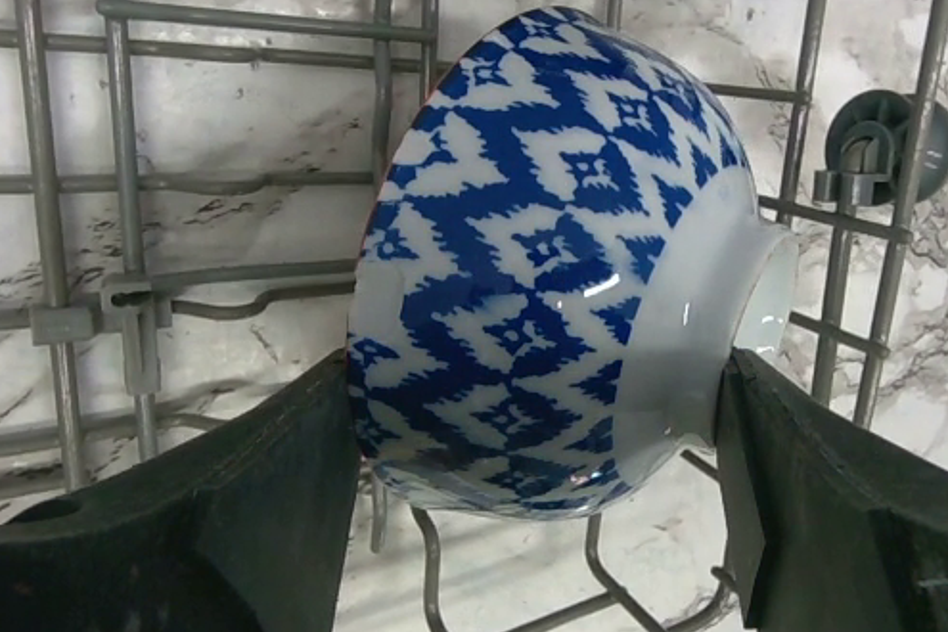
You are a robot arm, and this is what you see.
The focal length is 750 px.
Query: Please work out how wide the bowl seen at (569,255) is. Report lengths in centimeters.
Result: Probably around 7 centimeters.
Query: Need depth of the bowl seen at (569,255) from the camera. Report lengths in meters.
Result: Somewhere near 0.12 meters.
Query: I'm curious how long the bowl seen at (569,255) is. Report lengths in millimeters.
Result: I'd put the bowl seen at (569,255) at 100 millimeters.
